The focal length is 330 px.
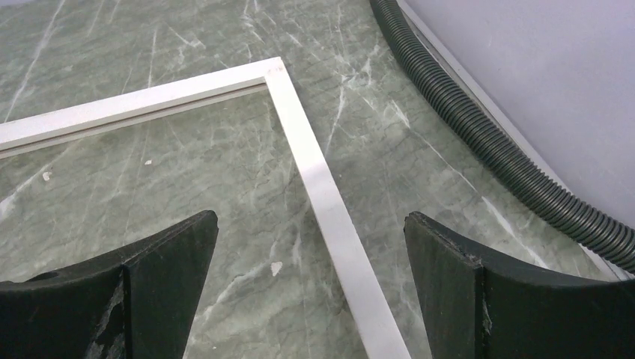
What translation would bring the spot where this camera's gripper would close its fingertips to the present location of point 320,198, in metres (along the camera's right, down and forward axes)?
(0.003, -0.004, 0.081)

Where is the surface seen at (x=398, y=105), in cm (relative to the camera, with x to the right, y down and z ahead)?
(6.5, -6.3, 28.2)

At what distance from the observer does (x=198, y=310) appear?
0.199 m

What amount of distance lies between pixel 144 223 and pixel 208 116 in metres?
0.102

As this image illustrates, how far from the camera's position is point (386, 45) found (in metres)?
0.322

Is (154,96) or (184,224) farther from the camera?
(154,96)

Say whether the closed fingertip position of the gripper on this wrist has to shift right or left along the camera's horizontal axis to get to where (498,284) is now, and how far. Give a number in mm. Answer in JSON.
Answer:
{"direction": "right", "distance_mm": 44}

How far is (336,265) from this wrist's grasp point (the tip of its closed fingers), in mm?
71

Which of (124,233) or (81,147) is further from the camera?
(81,147)

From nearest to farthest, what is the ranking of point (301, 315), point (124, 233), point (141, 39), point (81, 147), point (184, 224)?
point (184, 224)
point (301, 315)
point (124, 233)
point (81, 147)
point (141, 39)

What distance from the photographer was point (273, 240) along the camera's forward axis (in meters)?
0.222

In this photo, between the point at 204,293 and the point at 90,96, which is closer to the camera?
the point at 204,293

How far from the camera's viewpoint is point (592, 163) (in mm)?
244

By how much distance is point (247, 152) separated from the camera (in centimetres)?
25.8

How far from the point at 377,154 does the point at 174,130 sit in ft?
0.552

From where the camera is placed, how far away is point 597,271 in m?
0.211

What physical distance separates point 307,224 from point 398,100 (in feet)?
0.457

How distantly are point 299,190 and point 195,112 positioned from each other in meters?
0.120

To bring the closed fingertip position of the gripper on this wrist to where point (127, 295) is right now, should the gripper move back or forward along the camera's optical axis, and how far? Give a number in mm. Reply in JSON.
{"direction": "back", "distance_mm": 67}

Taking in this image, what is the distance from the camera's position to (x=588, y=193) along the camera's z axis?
0.821 feet

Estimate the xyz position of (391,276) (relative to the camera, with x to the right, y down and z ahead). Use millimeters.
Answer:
(44, 64, 210)

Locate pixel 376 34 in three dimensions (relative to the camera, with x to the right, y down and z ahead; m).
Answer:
(0.054, -0.146, 0.330)

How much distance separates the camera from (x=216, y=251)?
8.57 inches

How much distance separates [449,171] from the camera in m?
0.249

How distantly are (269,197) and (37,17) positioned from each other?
345 mm

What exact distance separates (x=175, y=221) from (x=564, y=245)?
270 mm

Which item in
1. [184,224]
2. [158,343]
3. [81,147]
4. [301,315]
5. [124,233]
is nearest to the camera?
[158,343]
